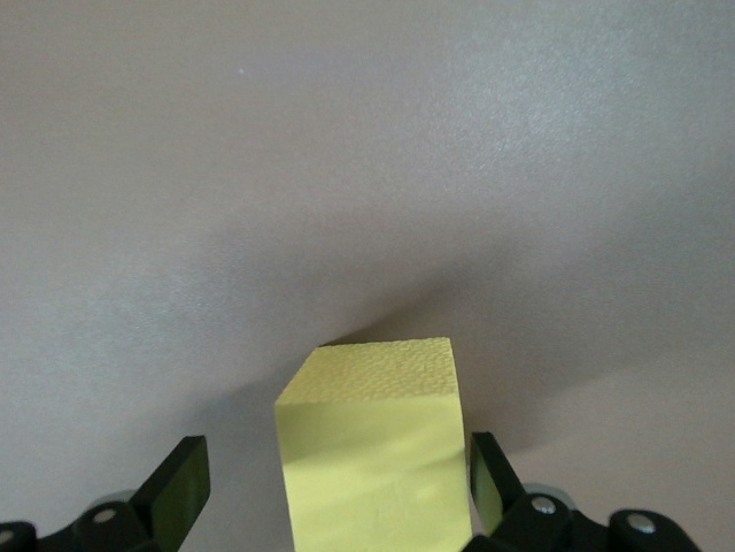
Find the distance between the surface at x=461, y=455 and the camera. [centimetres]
~13.5 cm.

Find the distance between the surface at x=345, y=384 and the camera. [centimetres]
~15.2 cm.

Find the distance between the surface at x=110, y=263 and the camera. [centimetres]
~20.4 cm.

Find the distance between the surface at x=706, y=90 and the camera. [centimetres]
~16.2 cm.

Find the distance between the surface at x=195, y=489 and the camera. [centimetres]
~13.8 cm.

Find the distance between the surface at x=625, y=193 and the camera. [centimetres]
~17.2 cm.

